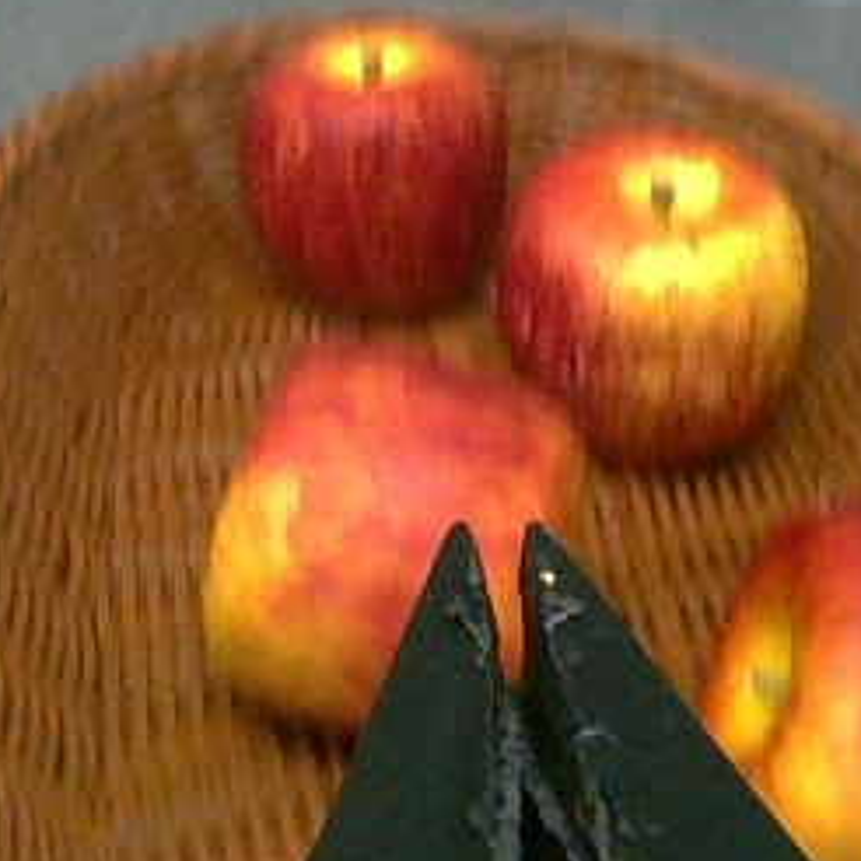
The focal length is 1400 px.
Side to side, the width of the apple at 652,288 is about 6.6 cm.
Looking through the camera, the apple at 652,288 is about 29.0 cm away.
